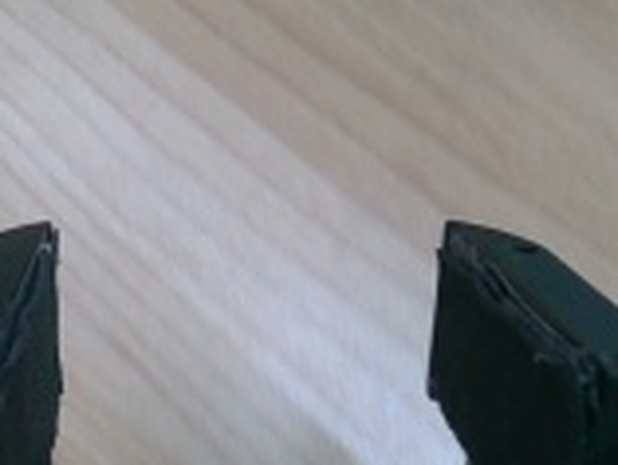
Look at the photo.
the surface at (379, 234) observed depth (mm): 173
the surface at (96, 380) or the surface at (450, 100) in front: surface at (96, 380)
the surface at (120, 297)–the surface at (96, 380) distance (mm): 17
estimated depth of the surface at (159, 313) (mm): 163
